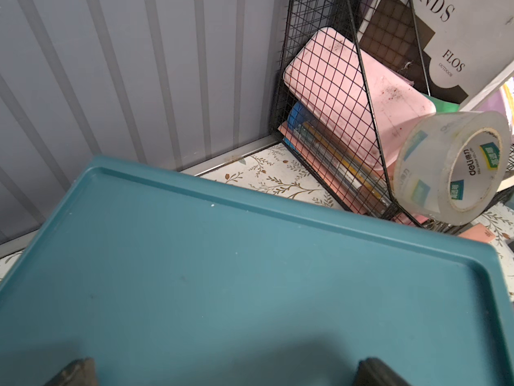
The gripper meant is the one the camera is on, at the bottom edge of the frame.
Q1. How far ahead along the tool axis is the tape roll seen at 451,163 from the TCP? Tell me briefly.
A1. Estimated 192 millimeters.

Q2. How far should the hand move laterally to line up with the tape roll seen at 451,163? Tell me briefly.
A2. For the tape roll seen at 451,163: 221 millimeters right.

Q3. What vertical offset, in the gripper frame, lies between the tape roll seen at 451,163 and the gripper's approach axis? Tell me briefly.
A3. Roughly 12 millimeters up.

